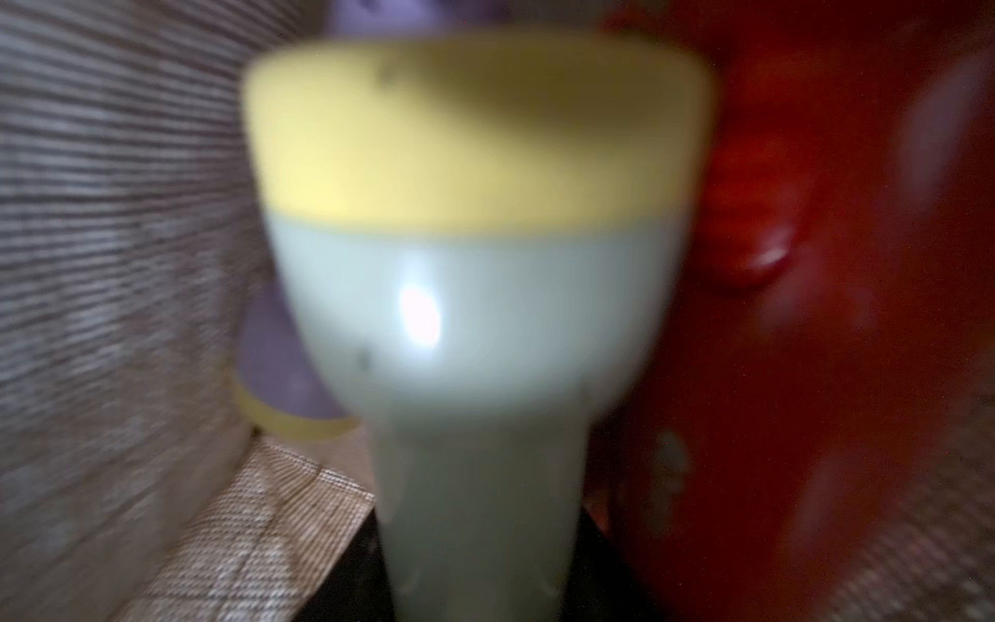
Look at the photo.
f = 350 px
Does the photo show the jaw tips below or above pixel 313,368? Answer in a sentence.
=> The jaw tips appear below pixel 313,368 in the photo.
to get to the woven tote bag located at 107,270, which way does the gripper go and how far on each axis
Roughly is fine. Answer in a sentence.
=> Using the gripper's own axes, the move from the fingertips to the woven tote bag located at 107,270 is 0.07 m left, 0.07 m up and 0.01 m back.
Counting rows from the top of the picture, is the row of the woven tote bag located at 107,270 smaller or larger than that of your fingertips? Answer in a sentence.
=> The row number is smaller for the woven tote bag located at 107,270.
